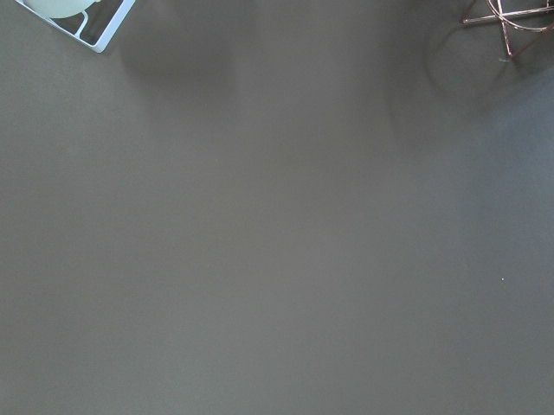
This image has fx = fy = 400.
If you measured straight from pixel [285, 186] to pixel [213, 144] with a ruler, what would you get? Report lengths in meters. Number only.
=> 0.084
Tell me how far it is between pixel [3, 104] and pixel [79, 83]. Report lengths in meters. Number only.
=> 0.085
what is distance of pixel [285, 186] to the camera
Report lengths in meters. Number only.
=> 0.399
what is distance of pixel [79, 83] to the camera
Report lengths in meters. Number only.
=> 0.419
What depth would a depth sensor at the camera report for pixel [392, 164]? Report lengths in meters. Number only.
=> 0.394
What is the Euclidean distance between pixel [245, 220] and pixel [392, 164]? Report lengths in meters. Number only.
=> 0.154
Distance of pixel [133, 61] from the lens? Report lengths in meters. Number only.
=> 0.417
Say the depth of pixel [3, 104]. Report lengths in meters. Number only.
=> 0.422
